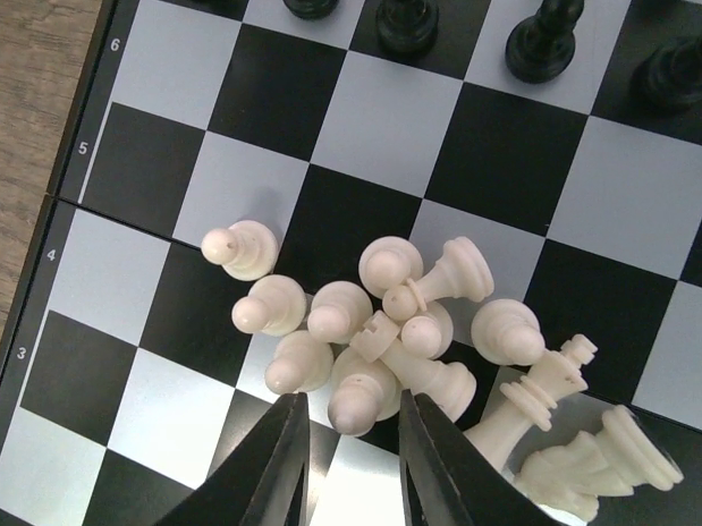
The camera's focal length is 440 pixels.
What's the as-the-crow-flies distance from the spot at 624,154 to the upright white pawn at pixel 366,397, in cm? roughly 8.4 cm
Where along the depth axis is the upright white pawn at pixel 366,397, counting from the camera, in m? roughly 0.097 m
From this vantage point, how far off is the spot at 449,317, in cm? roughly 10.9 cm
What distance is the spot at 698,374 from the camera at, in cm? roughly 10.4 cm
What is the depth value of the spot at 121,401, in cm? roughly 12.7 cm
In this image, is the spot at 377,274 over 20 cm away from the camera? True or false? false
